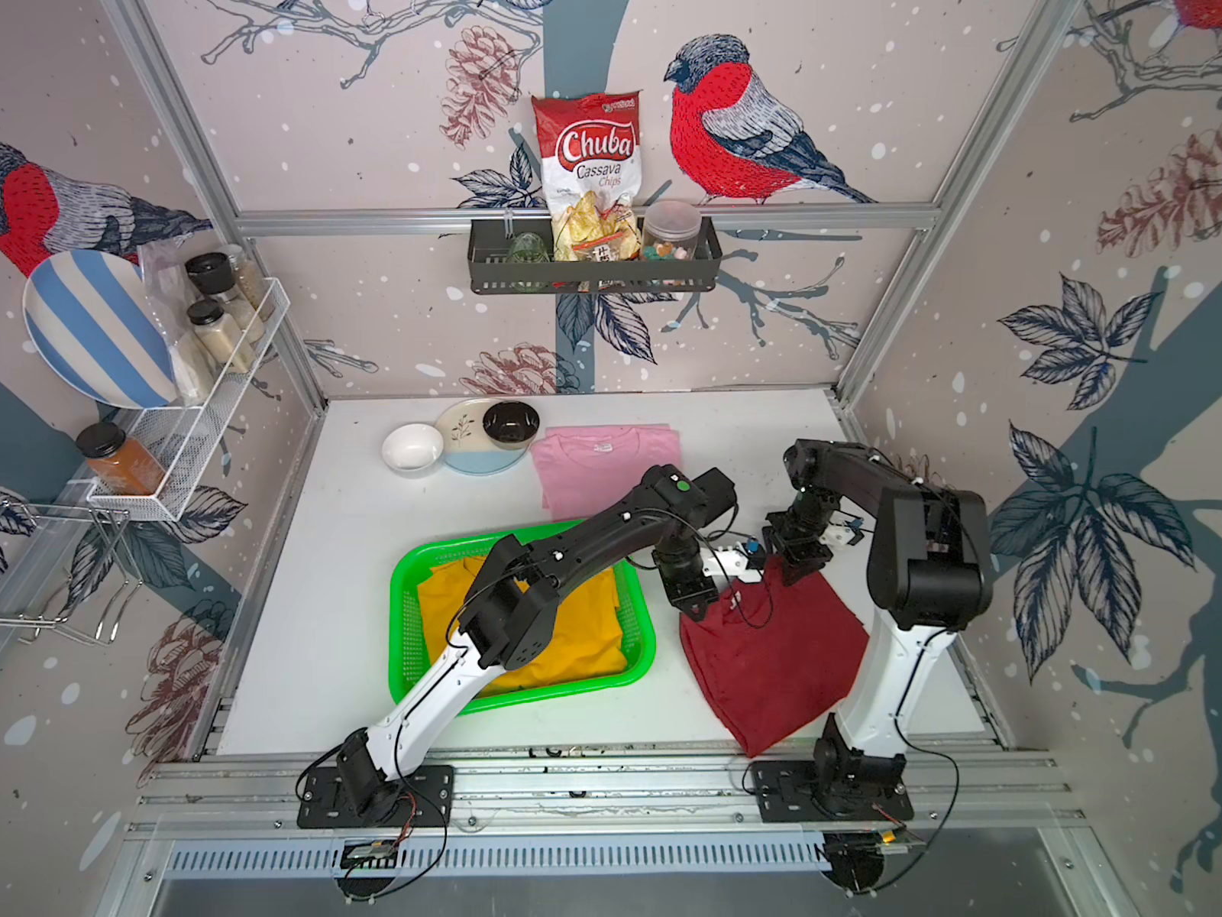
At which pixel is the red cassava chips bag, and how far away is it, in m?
(590, 163), 0.808 m
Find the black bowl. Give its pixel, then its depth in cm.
(511, 423), 114.6 cm
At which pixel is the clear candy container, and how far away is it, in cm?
(673, 227), 83.2 cm
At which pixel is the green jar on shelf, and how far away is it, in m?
(528, 245), 0.920 m
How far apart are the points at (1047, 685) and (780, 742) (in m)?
0.378
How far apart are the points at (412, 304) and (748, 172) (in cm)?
66.1
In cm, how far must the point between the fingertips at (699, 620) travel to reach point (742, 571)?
11.5
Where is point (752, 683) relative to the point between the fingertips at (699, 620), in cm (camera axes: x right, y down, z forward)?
7.7, 9.2, -0.5
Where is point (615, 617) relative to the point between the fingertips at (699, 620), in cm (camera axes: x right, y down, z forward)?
-12.3, 0.8, 3.8
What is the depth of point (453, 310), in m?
1.125
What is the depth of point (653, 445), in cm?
112.9
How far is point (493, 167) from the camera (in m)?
0.920
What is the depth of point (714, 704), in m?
0.811
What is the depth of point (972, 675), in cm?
89.5
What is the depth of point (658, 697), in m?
0.824
